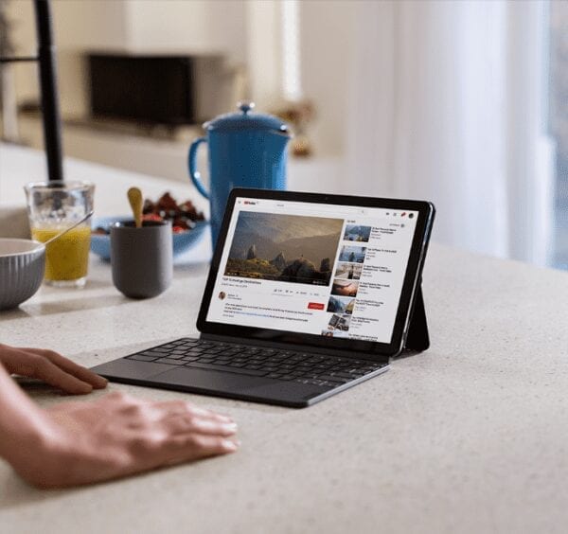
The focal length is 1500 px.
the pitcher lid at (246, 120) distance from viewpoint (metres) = 1.82
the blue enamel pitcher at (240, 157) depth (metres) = 1.82
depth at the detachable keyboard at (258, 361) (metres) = 1.48
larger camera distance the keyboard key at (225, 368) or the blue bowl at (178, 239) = blue bowl
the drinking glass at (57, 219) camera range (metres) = 1.85
